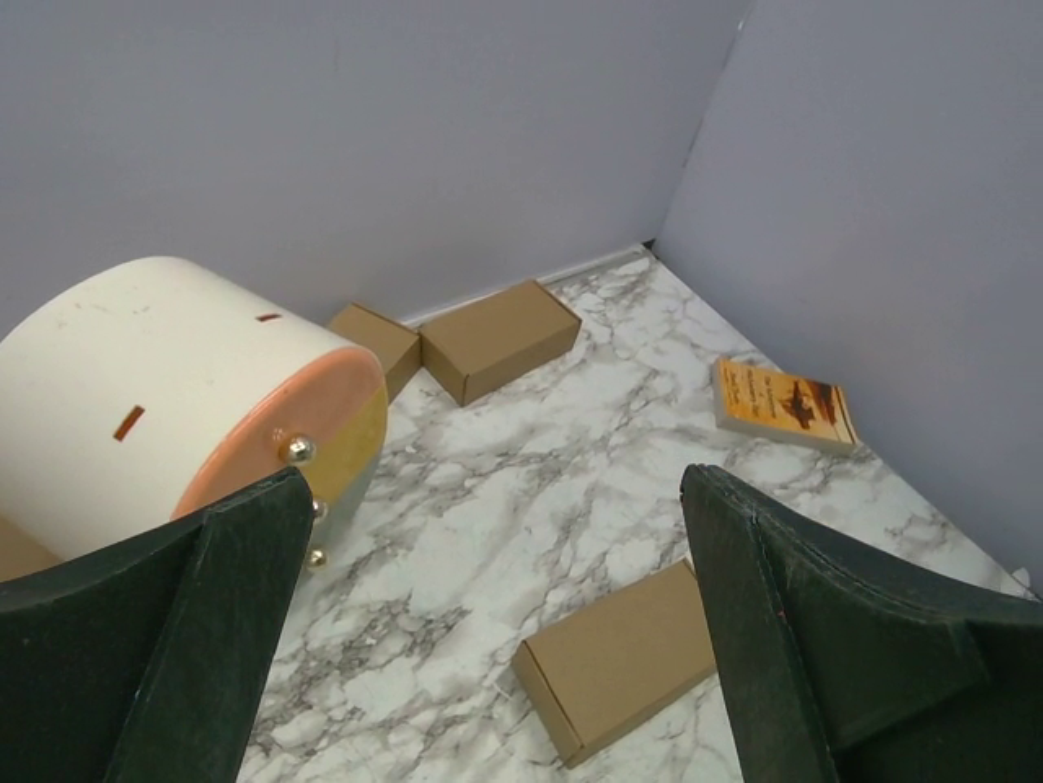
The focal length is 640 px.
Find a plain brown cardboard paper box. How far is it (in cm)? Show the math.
Position in the image: (393, 341)
Opposite edges: (350, 305), (411, 377)
Size in the image = sqrt((411 - 350)^2 + (377 - 305)^2) = 94 px
Actual size ≈ 10.8 cm
Distance = focal length * actual size / size in the image = 640 * 10.8 / 94 = 73.5 cm
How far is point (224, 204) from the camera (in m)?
0.563
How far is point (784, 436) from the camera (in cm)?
78.9
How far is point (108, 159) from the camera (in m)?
0.483
